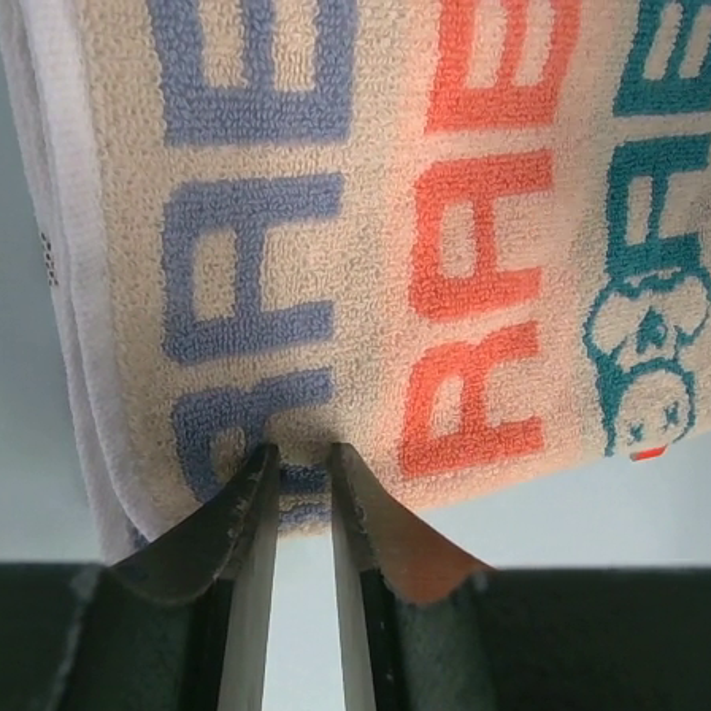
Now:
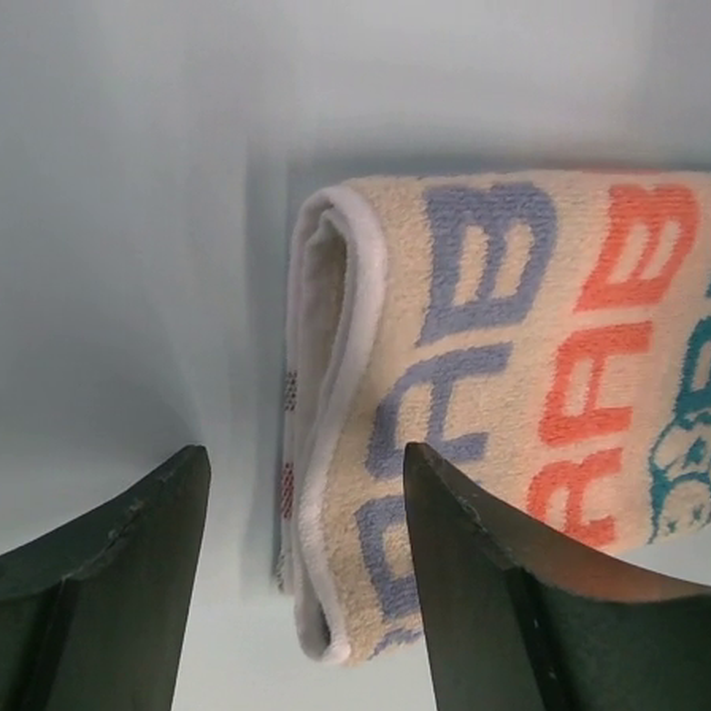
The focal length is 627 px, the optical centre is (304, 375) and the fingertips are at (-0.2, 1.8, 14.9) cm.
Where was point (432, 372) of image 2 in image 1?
[229, 212]
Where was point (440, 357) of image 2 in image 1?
[233, 187]
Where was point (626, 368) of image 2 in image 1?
[524, 214]
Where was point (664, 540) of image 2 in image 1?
[628, 451]
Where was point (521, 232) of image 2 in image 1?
out of view
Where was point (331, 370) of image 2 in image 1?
[54, 188]
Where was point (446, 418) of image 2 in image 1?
[261, 279]
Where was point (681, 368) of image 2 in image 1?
[605, 213]
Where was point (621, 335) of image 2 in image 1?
[508, 169]
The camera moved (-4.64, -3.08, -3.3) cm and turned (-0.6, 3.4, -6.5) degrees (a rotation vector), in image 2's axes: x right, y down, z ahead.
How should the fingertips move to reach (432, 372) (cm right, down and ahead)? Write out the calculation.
In image 1: (229, 212)
Lens distortion: small
Without the rotation = (229, 212) rotated by (0.6, -3.4, 6.5) degrees = (210, 194)
Parallax in x = 210 - 432 = -222 px
Pixels from centre = 210 - 304 = -94 px
Depth = (focal length * move right - pixels from centre * move ahead) / parallax = (627 * (-4.64) - (-94) * (-3.3)) / (-222) = (-2909.28 - 310.2) / (-222) = -3219.48 / (-222) = 14.5 cm
Right of the camera = (x - centre x) * depth / focal length = (432 - 304) * 14.5 / 627 = 3.0 cm
Down from the camera = (y - centre y) * depth / focal length = (372 - 375) * 14.5 / 627 = -0.1 cm
Offset = (right, down, depth) - fingertips = (3.0, -0.1, 14.5) - (-0.2, 1.8, 14.9) = (3.2, -1.9, -0.4) cm
Between the fingers? maybe
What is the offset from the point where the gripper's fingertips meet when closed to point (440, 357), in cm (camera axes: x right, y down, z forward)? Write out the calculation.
In image 1: (233, 187)
Lens distortion: small
Without the rotation = (233, 187) rotated by (0.6, -3.4, 6.5) degrees = (217, 169)
Parallax in x = 217 - 440 = -223 px
Pixels from centre = 217 - 304 = -87 px
Depth = (focal length * move right - pixels from centre * move ahead) / parallax = (627 * (-4.64) - (-87) * (-3.3)) / (-223) = (-2909.28 - 287.1) / (-223) = -3196.38 / (-223) = 14.3 cm
Right of the camera = (x - centre x) * depth / focal length = (440 - 304) * 14.3 / 627 = 3.1 cm
Down from the camera = (y - centre y) * depth / focal length = (357 - 375) * 14.3 / 627 = -0.4 cm
Offset = (right, down, depth) - fingertips = (3.1, -0.4, 14.3) - (-0.2, 1.8, 14.9) = (3.3, -2.2, -0.6) cm
Between the fingers? no
